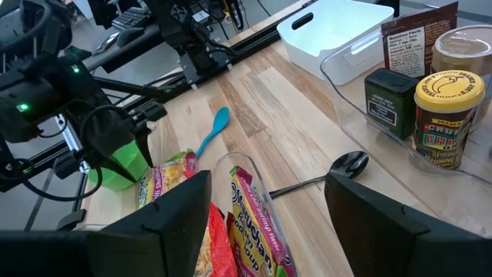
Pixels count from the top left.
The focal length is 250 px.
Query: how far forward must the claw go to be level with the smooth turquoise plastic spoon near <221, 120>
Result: 40.0 centimetres
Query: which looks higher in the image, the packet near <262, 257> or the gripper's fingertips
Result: the gripper's fingertips
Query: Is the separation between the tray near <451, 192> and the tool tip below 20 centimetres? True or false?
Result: false
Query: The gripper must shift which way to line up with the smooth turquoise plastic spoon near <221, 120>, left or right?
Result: left
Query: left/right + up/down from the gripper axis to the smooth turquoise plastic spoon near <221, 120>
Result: left 6.3 centimetres, then down 8.9 centimetres
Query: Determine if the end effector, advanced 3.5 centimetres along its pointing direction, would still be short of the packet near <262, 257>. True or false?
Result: true
